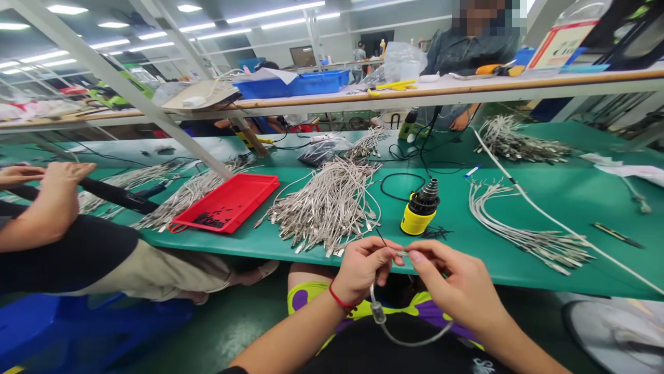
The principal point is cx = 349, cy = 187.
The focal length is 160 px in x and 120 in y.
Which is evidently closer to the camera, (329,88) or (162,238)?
(329,88)

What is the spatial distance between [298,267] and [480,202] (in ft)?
2.460

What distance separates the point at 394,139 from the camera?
3.737 feet

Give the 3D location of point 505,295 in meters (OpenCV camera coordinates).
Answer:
(0.709, 0.650, 0.740)

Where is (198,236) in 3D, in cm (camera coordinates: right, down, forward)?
(-59.1, 25.6, 64.2)

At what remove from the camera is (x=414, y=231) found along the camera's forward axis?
49.0cm

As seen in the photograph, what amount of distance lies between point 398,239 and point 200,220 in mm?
788

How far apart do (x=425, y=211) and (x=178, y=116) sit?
913mm

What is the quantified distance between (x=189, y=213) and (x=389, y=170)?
0.923 m

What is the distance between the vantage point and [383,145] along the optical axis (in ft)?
3.483

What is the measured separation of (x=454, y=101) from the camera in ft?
1.389

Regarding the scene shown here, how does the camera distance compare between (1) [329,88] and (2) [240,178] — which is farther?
(2) [240,178]

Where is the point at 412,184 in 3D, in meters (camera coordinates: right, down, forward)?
(0.277, -0.013, 0.714)

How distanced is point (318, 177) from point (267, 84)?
425 millimetres

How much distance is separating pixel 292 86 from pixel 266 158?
2.312 feet

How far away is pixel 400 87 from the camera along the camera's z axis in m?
0.453

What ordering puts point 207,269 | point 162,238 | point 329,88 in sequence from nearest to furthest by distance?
point 329,88
point 162,238
point 207,269

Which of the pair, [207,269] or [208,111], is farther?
[207,269]

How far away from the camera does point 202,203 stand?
0.727 metres

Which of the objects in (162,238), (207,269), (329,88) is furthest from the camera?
(207,269)

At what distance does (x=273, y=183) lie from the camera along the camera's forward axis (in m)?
0.775

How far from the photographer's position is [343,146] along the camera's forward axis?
993mm

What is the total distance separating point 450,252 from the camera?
0.205 metres
